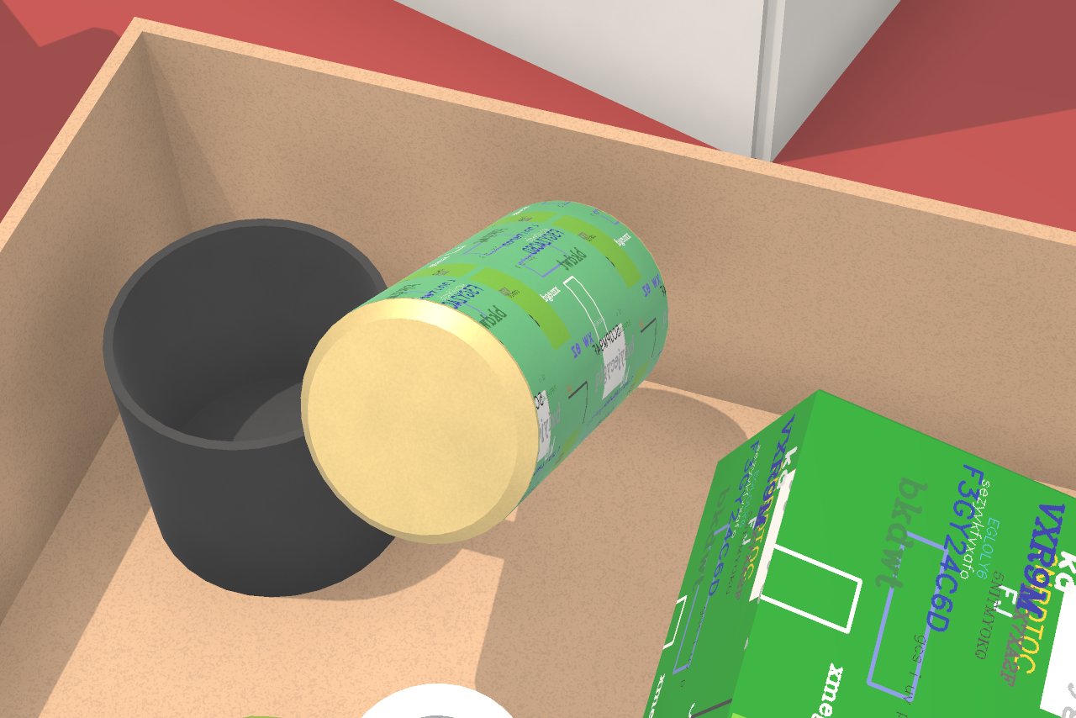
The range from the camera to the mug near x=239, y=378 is 69 centimetres.
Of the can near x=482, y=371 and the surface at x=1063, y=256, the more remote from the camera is the surface at x=1063, y=256.
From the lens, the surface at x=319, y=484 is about 60 centimetres away.
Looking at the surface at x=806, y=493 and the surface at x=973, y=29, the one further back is the surface at x=973, y=29.
